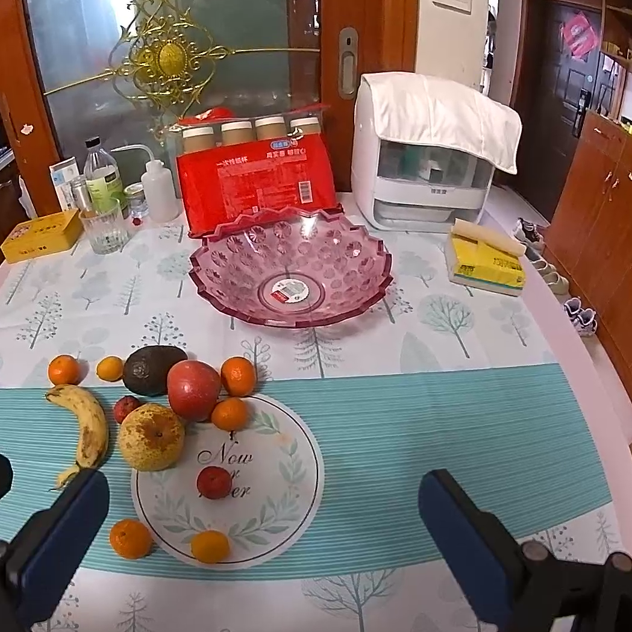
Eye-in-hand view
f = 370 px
Input: If this picture were rotated 90 degrees clockwise, which of the dark avocado or the small red fruit at (214, 482) would be further left?
Output: The small red fruit
Input: Going from the bottom of the image toward the top, which do you get to later: the small red fruit at (214, 482) or the red apple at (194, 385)?
Output: The red apple
Input: Which side edge, right or left, could the red apple reach with the shorter sideways trip?
Output: Left
